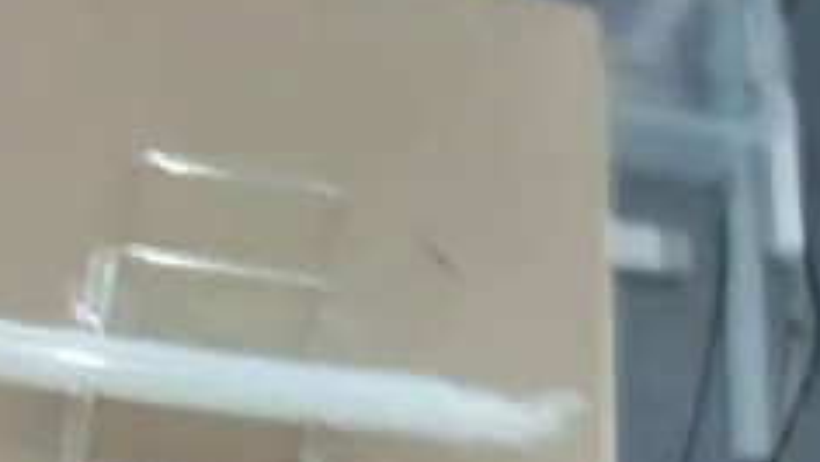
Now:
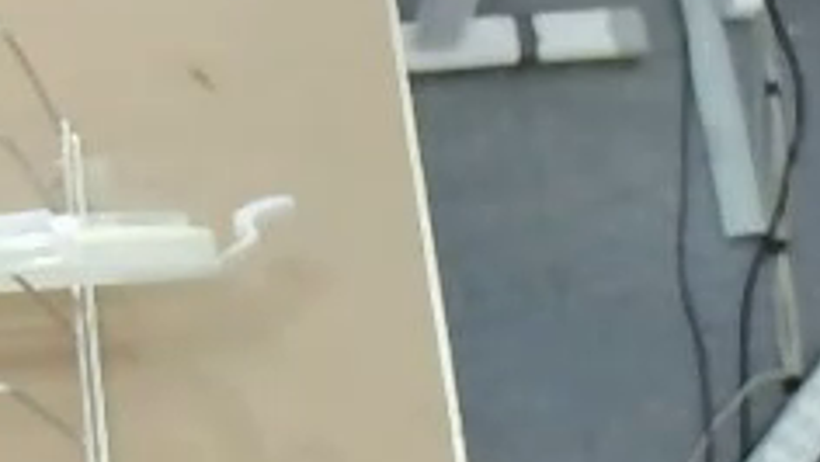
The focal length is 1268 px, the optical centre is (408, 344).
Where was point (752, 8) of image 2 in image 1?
[791, 252]
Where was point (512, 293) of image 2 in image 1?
out of view
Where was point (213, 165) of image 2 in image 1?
[437, 338]
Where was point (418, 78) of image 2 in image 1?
hidden
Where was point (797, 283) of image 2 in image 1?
out of view
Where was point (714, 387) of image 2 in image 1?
out of view
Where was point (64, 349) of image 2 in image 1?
out of view
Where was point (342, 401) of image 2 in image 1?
out of view
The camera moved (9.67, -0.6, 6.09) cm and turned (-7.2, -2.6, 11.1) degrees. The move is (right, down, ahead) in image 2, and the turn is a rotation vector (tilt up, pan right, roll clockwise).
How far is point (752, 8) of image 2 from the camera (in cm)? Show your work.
Match in image 1: (791, 252)
Lens distortion: too large to triangulate
Depth ≈ 149.3 cm
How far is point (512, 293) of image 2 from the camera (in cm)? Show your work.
Match in image 1: out of view, so can't triangulate
Depth ≈ 140.8 cm
